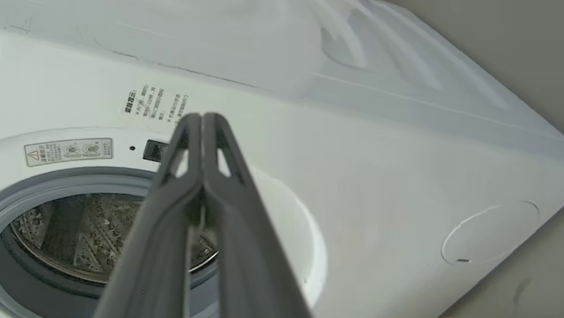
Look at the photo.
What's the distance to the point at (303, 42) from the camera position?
Its depth is about 47.2 centimeters.

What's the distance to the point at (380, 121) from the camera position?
Its depth is about 38.7 centimeters.

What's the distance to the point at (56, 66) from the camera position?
Its depth is about 27.5 centimeters.

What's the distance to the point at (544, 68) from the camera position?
Its depth is about 60.9 centimeters.

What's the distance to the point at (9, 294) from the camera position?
Its depth is about 48.3 centimeters.

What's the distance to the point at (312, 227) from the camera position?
Its depth is about 47.3 centimeters.

